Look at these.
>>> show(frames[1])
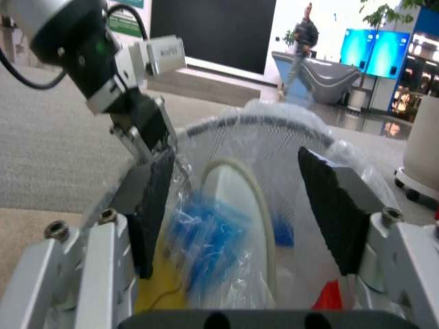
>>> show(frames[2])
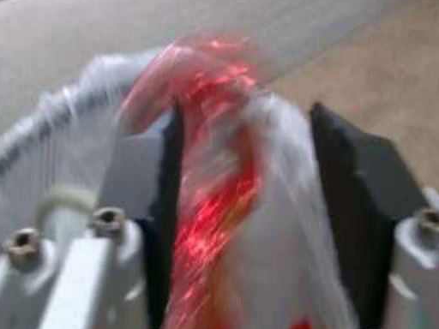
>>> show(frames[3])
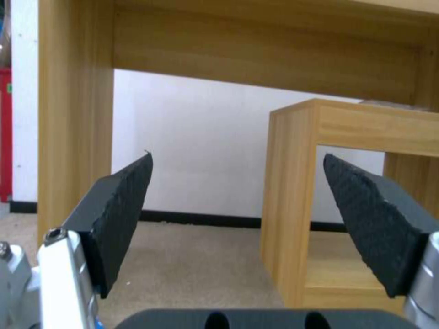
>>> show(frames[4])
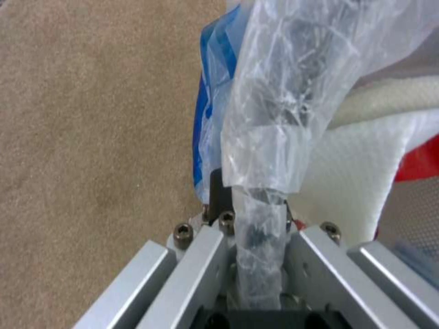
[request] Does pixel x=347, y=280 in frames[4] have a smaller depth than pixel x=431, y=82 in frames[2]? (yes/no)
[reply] Yes
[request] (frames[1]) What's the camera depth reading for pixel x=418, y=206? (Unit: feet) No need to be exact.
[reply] 4 feet
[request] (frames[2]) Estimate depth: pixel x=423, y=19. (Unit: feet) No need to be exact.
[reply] 4 feet
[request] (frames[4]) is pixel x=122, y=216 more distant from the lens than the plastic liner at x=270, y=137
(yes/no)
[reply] Yes
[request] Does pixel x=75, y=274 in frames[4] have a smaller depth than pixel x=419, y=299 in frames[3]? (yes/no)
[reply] No
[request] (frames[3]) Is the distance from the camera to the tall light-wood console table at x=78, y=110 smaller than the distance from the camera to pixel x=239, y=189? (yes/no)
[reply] Yes
